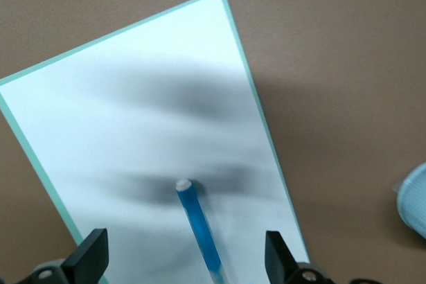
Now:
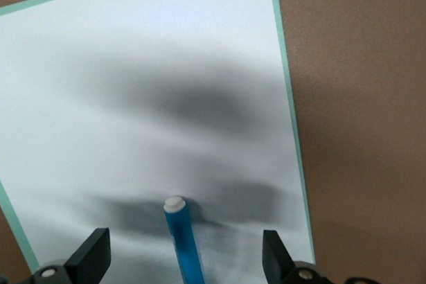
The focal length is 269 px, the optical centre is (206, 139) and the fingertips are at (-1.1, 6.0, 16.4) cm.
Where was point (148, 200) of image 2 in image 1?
[161, 180]
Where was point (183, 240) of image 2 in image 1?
[194, 212]
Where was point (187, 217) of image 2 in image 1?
[193, 194]
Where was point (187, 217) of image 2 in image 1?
[193, 194]
